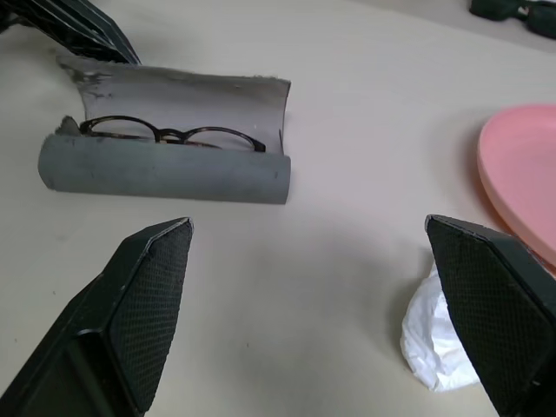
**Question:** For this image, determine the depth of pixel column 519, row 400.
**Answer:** 0.062 m

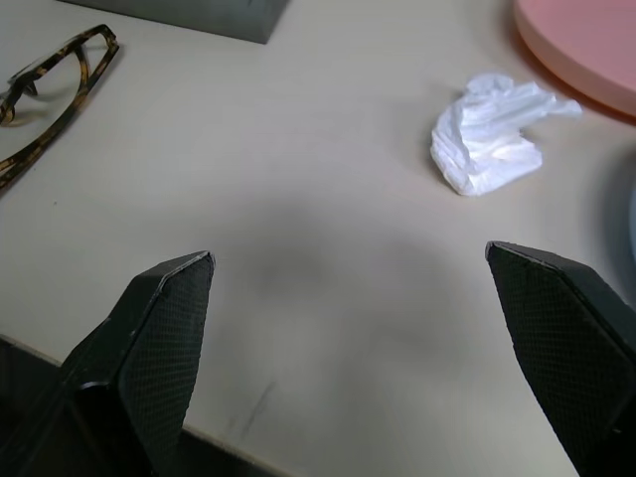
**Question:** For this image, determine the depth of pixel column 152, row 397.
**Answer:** 0.064 m

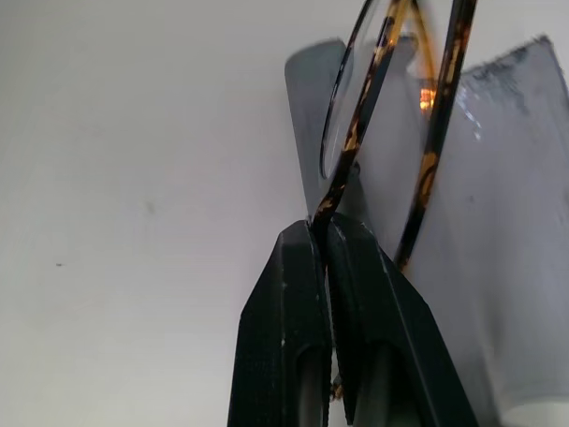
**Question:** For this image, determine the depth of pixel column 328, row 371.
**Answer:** 0.061 m

